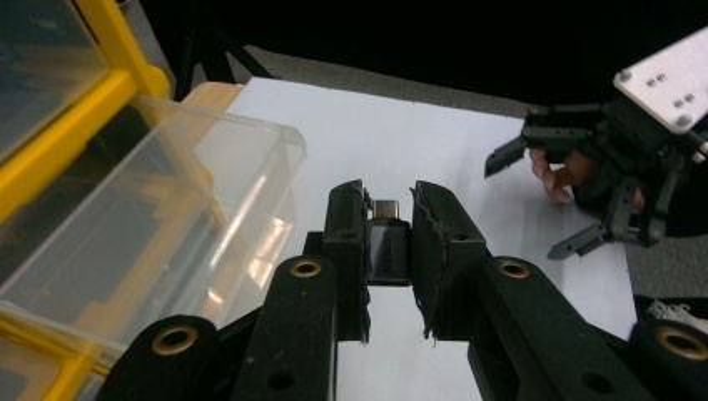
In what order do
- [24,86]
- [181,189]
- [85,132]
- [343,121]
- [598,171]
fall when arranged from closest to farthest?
[24,86] < [85,132] < [181,189] < [598,171] < [343,121]

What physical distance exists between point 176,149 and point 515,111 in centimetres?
143.2

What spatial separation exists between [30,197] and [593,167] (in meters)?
0.406

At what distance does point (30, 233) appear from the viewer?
155mm

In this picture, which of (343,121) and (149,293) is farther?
(343,121)

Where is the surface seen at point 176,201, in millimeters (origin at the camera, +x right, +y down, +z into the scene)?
(-111, 0, 226)

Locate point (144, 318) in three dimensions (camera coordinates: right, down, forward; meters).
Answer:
(-0.131, 0.073, 0.224)

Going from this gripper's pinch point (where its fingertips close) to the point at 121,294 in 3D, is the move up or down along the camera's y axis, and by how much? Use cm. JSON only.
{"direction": "down", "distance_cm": 4.7}

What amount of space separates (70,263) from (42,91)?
0.080m

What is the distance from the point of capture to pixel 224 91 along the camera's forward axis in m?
0.554

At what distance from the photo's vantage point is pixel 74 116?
16.6 cm

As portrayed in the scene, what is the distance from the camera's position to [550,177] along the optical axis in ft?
1.107

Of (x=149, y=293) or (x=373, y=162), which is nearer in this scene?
(x=149, y=293)

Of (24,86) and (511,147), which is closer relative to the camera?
(24,86)

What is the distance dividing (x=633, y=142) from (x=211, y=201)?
312 mm

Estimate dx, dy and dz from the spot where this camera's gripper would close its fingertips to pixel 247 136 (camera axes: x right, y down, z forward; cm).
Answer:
(-6.6, -4.2, 8.0)

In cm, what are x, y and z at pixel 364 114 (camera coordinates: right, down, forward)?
(1.4, -11.7, 49.3)

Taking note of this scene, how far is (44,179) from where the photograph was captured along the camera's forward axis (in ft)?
0.508

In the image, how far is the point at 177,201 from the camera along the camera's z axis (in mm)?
227

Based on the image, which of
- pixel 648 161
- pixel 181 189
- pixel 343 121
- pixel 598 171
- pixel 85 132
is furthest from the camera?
pixel 343 121

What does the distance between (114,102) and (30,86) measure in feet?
0.111

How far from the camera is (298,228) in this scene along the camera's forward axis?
1.247ft

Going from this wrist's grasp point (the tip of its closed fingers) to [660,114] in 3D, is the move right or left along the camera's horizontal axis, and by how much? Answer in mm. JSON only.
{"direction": "right", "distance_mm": 190}

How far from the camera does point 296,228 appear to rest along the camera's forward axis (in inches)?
14.97

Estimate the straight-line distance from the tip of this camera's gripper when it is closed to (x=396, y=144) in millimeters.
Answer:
355

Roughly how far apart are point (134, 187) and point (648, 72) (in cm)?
32.8

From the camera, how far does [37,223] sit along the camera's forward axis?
15.8 cm
